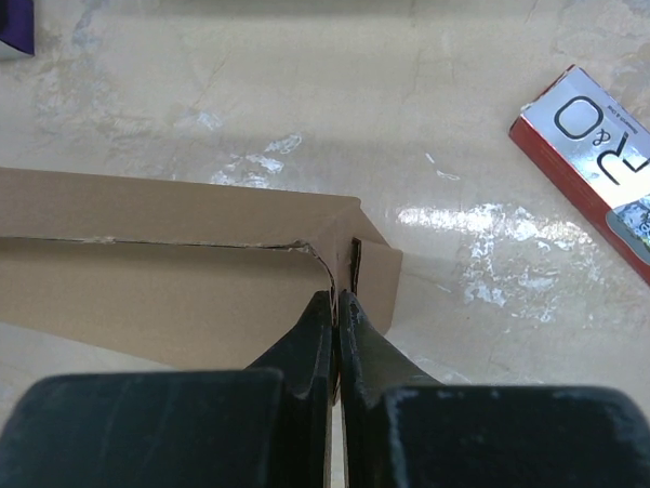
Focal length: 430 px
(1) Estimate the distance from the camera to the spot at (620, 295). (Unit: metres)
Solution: About 0.285 m.
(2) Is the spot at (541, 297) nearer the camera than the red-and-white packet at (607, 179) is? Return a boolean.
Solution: False
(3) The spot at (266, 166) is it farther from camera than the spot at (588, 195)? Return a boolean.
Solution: True
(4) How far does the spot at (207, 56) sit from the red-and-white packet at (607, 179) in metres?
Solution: About 0.326 m.
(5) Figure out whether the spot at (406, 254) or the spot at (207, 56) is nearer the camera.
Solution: The spot at (406, 254).
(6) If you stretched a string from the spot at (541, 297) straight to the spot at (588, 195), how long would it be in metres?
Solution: About 0.078 m.
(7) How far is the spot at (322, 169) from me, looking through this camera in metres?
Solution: About 0.344 m.
